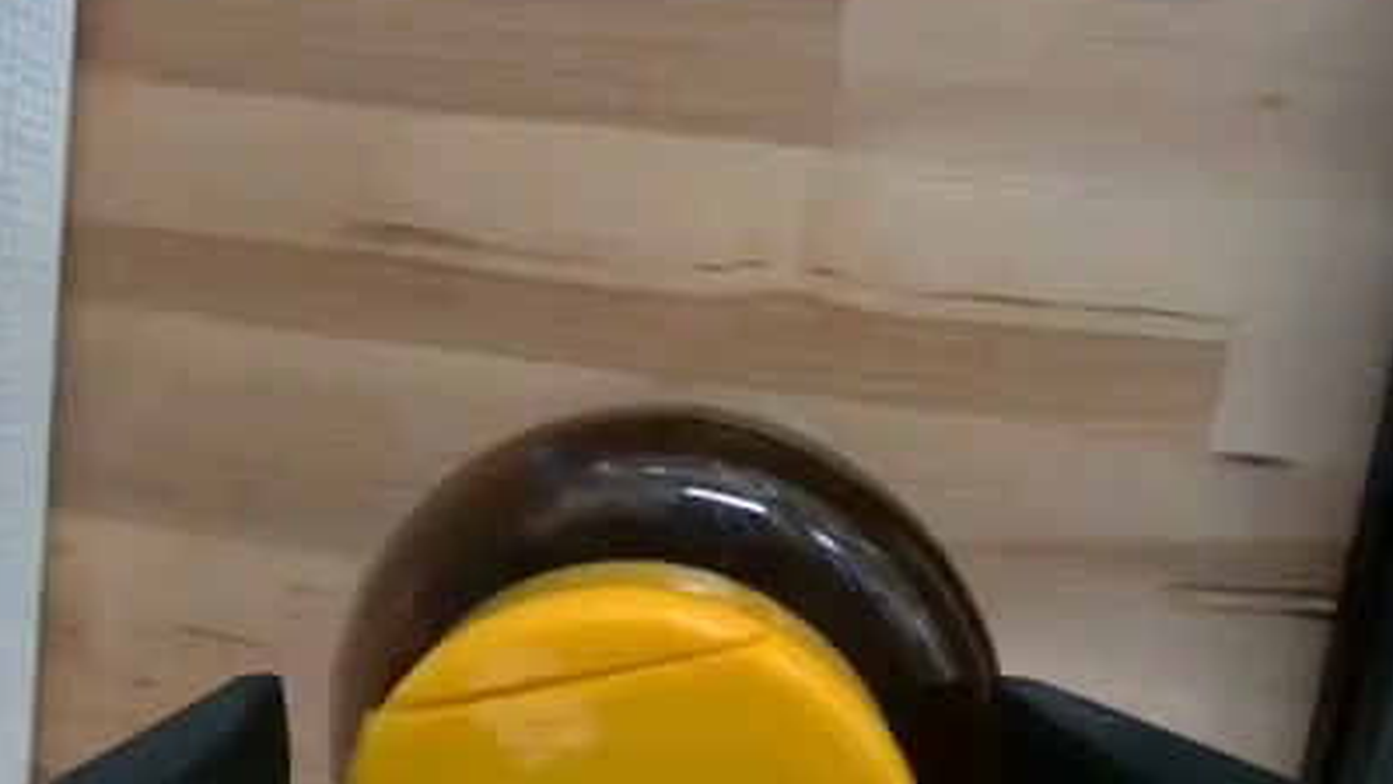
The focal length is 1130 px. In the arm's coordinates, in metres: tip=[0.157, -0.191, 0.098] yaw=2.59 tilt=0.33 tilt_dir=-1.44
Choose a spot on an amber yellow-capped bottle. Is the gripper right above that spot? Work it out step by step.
Amber yellow-capped bottle: pixel (638, 782)
Where the gripper would land: (648, 715)
Offset right in the picture ~ 0.002 m
Offset up in the picture ~ 0.002 m
Picture right, in the arm's axes = (cos(yaw), sin(yaw)) = (cos(2.59), sin(2.59)) = (-0.852, 0.524)
Picture up, in the arm's axes = (-sin(yaw), cos(yaw)) = (-0.524, -0.852)
Move = offset right * picture right + offset up * picture up = 0.002 * (-0.852, 0.524) + 0.002 * (-0.524, -0.852) = (-0.003, -0.001) m
New position = tip + move = (0.157, -0.191) + (-0.003, -0.001) = (0.154, -0.192) m
Length of the move = sqrt((-0.003)**2 + (-0.001)**2) = 0.003 m
Lined up (within 0.02 m)? 0.003 < 0.02, so yes
